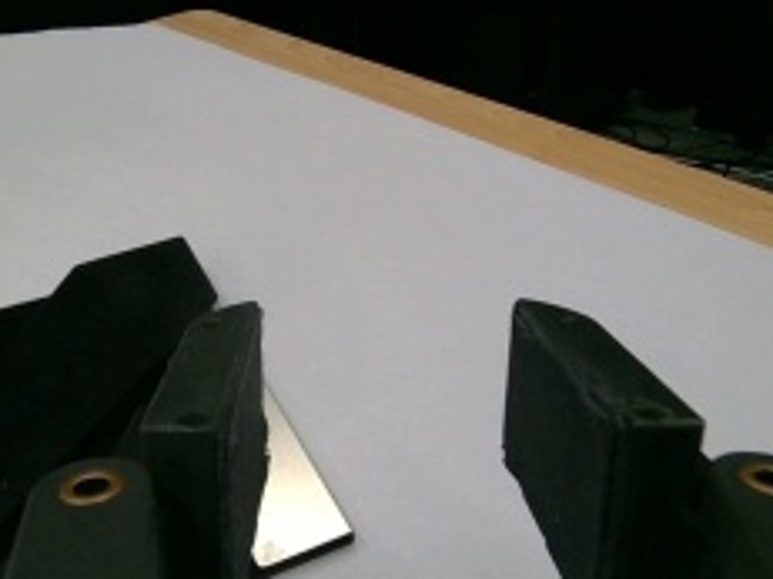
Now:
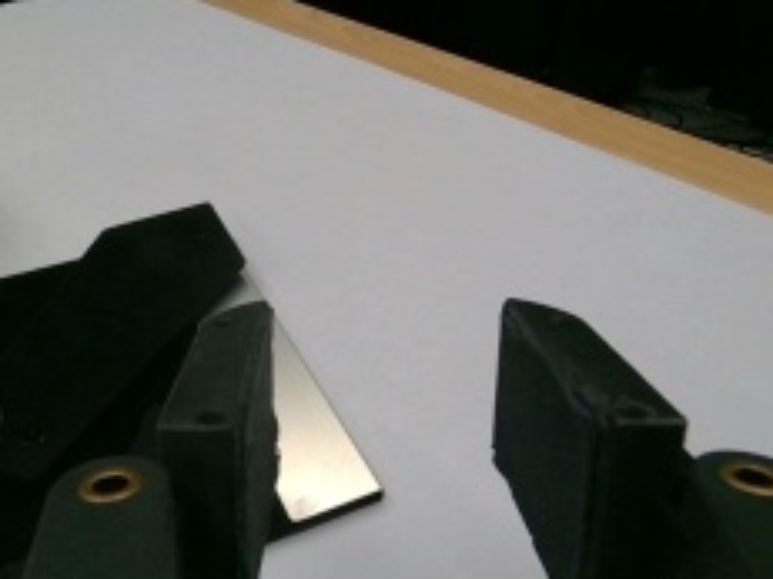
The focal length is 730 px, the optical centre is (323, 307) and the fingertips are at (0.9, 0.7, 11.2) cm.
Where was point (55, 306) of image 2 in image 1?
[23, 345]
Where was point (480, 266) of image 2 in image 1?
[459, 296]
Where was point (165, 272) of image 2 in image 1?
[136, 309]
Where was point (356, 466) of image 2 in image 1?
[326, 508]
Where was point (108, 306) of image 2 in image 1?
[78, 344]
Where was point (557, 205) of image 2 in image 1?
[536, 234]
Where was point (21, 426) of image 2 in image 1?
out of view
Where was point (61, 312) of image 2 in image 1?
[30, 352]
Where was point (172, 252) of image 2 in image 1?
[144, 288]
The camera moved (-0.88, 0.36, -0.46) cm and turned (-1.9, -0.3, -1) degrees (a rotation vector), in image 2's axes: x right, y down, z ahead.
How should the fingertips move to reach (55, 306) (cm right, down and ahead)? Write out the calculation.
In image 1: (23, 345)
Lens distortion: small
Corrected for the turn = (23, 345) rotated by (1.9, 0.3, 1) degrees = (27, 316)
Disparity in x = 27 - 55 = -28 px
Pixels from centre = 27 - 323 = -296 px
Depth = (focal length * move right - pixels from centre * move ahead) / disparity = (730 * (-0.88) - (-296) * (-0.46)) / (-28) = (-642.4 - 136.16) / (-28) = -778.56 / (-28) = 27.8 cm
Right of the camera = (x - centre x) * depth / focal length = (55 - 323) * 27.8 / 730 = -10.2 cm
Down from the camera = (y - centre y) * depth / focal length = (306 - 307) * 27.8 / 730 = 0.0 cm
Offset = (right, down, depth) - fingertips = (-10.2, 0.0, 27.8) - (0.9, 0.7, 11.2) = (-11.1, -0.7, 16.6) cm
Would the fingertips close on that exact spot? no
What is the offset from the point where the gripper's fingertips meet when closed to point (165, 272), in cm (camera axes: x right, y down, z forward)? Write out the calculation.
In image 1: (136, 309)
Lens distortion: small
Corrected for the turn = (136, 309) rotated by (1.9, 0.3, 1) degrees = (140, 282)
Disparity in x = 140 - 165 = -25 px
Pixels from centre = 140 - 323 = -183 px
Depth = (focal length * move right - pixels from centre * move ahead) / disparity = (730 * (-0.88) - (-183) * (-0.46)) / (-25) = (-642.4 - 84.18) / (-25) = -726.58 / (-25) = 29.1 cm
Right of the camera = (x - centre x) * depth / focal length = (165 - 323) * 29.1 / 730 = -6.3 cm
Down from the camera = (y - centre y) * depth / focal length = (272 - 307) * 29.1 / 730 = -1.4 cm
Offset = (right, down, depth) - fingertips = (-6.3, -1.4, 29.1) - (0.9, 0.7, 11.2) = (-7.2, -2.1, 17.9) cm
Would the fingertips close on that exact spot? no
